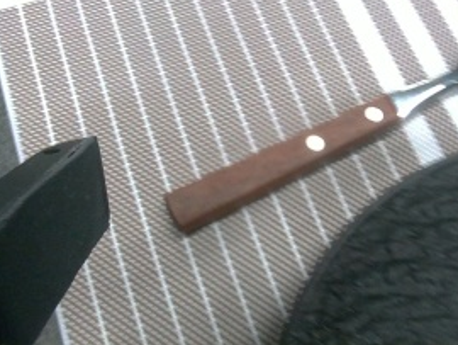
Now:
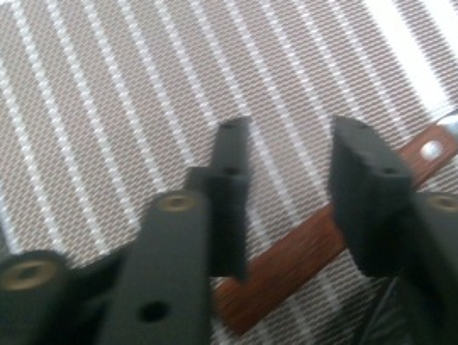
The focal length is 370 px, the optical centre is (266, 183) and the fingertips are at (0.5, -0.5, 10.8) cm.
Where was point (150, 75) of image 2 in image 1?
[155, 56]
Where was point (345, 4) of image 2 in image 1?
[323, 6]
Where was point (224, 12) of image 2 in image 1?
[219, 9]
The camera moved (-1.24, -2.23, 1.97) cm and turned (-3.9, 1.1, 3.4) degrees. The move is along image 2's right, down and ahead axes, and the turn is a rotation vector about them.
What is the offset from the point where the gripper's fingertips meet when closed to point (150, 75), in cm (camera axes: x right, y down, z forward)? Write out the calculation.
Match in image 1: (155, 56)
Lens distortion: small
Corrected for the turn = (155, 56) rotated by (3.9, -1.1, -3.4) degrees = (136, 34)
Parallax in y = 34 − 75 = -41 px
Pixels from centre = 34 − 183 = -149 px
Depth = (focal length × move down − pixels from centre × move ahead) ÷ parallax = (370 × (-2.23) − (-149) × 1.97) ÷ (-41) = (-825.1 − (-293.53)) ÷ (-41) = -531.57 ÷ (-41) = 13.0 cm
Right of the camera = (x − centre x) × depth ÷ focal length = (150 − 266) × 13.0 ÷ 370 = -4.1 cm
Down from the camera = (y − centre y) × depth ÷ focal length = (75 − 183) × 13.0 ÷ 370 = -3.8 cm
From the fingertips = (right, down, depth) − fingertips = (-4.1, -3.8, 13.0) − (0.5, -0.5, 10.8) = (-4.6, -3.3, 2.2) cm
Between the fingers? no
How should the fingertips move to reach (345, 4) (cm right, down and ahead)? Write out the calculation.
Match in image 1: (323, 6)
Lens distortion: small
Corrected for the turn = (323, 6) rotated by (3.9, -1.1, -3.4) degrees = (306, -29)
Parallax in x = 306 − 345 = -39 px
Pixels from centre = 306 − 266 = 40 px
Depth = (focal length × move right − pixels from centre × move ahead) ÷ parallax = (370 × (-1.24) − 40 × 1.97) ÷ (-39) = (-458.8 − 78.8) ÷ (-39) = -537.6 ÷ (-39) = 13.8 cm
Right of the camera = (x − centre x) × depth ÷ focal length = (345 − 266) × 13.8 ÷ 370 = 2.9 cm
Down from the camera = (y − centre y) × depth ÷ focal length = (4 − 183) × 13.8 ÷ 370 = -6.7 cm
From the fingertips = (right, down, depth) − fingertips = (2.9, -6.7, 13.8) − (0.5, -0.5, 10.8) = (2.4, -6.2, 3.0) cm
Between the fingers? no
